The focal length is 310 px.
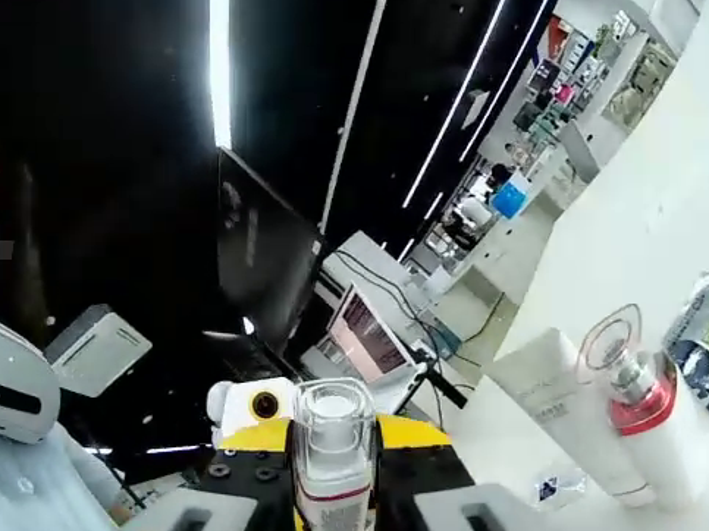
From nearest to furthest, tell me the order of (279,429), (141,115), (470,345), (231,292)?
1. (279,429)
2. (231,292)
3. (141,115)
4. (470,345)

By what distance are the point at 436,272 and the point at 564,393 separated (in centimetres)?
376.4

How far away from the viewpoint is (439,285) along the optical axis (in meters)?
3.698

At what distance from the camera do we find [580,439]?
0.384 ft

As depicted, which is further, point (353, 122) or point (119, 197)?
point (353, 122)

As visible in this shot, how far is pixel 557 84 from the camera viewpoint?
10.766 feet

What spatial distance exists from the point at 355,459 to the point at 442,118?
5147 millimetres

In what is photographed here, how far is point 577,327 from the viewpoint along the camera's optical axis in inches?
15.62

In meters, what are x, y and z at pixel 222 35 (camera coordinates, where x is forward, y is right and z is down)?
(1.205, -0.680, -1.249)

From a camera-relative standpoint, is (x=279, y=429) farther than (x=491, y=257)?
No

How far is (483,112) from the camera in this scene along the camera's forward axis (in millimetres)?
5128

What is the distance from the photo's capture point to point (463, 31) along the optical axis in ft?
10.079

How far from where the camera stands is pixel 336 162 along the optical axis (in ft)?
11.088

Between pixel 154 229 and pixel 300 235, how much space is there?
2113mm

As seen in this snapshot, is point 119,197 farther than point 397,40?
No

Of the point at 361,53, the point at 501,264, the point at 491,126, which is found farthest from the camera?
the point at 491,126

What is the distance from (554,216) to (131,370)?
4723 mm

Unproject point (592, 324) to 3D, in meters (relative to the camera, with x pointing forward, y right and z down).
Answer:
(0.358, 0.360, 0.083)

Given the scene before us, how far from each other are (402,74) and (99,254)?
11.504ft

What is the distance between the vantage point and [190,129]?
1.753m

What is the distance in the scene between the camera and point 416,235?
5.833 m

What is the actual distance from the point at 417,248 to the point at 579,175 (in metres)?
4.153

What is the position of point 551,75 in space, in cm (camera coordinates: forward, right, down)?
(326.4, 296.8, -286.2)
